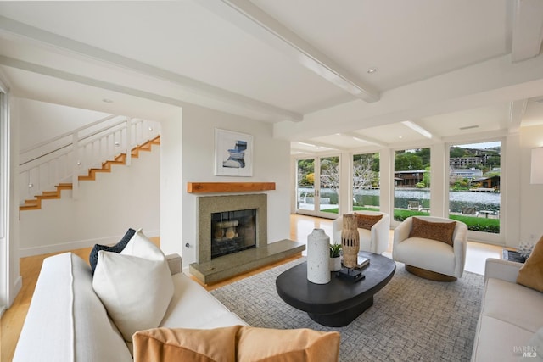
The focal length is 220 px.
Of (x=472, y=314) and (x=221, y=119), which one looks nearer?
(x=472, y=314)

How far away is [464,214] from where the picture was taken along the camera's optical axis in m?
4.96

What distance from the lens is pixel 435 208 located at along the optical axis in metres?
5.26

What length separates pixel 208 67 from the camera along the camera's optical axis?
2.21m

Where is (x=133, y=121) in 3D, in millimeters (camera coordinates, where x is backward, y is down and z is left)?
(-5090, -1353, 3142)

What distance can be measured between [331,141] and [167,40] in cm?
472

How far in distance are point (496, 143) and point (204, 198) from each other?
584cm

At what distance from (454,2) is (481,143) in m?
4.70

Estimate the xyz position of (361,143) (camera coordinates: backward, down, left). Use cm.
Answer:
(-602, -101, -241)

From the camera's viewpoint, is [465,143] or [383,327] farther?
[465,143]

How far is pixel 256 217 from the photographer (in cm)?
395

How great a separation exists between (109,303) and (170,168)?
2.42 meters

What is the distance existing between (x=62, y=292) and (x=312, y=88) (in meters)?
2.76

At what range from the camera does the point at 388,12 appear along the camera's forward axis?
4.90ft

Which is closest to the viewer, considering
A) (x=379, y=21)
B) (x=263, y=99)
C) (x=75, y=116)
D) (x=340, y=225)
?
(x=379, y=21)

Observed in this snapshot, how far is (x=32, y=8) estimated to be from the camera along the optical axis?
1.46 m

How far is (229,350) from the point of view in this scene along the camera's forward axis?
2.10ft

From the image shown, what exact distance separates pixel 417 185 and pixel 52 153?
817cm

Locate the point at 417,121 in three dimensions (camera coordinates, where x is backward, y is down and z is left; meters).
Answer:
(-3.81, -1.01, -2.50)

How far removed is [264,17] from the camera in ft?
4.93

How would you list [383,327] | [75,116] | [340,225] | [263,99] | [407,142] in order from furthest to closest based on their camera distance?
[407,142] → [75,116] → [340,225] → [263,99] → [383,327]

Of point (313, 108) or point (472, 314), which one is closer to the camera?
point (472, 314)

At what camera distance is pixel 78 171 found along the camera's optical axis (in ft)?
13.7
